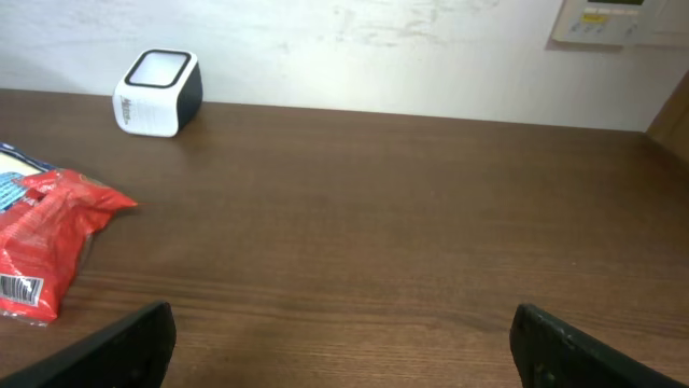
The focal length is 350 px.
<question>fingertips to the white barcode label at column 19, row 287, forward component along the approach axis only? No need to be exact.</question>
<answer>13 cm.</answer>
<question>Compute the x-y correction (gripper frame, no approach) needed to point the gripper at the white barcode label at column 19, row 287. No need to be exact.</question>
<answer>23 cm to the left / 9 cm down.</answer>
